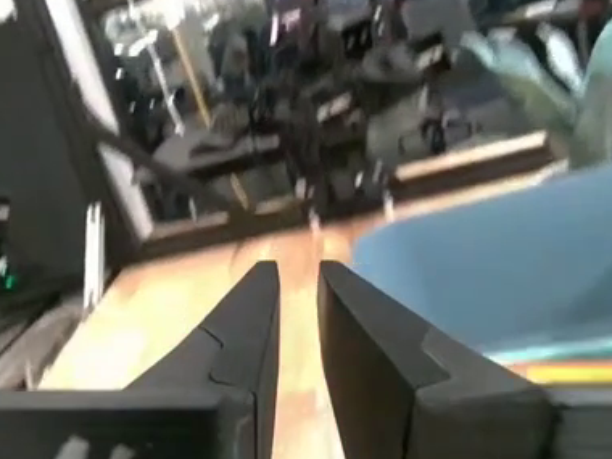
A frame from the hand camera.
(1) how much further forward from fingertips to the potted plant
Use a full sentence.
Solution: The remaining forward travel before the fingers are even with the potted plant is 34.3 cm.
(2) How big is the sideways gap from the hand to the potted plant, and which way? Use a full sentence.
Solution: With respect to the gripper tips, the lateral displacement of the potted plant is 26.9 cm to the right.
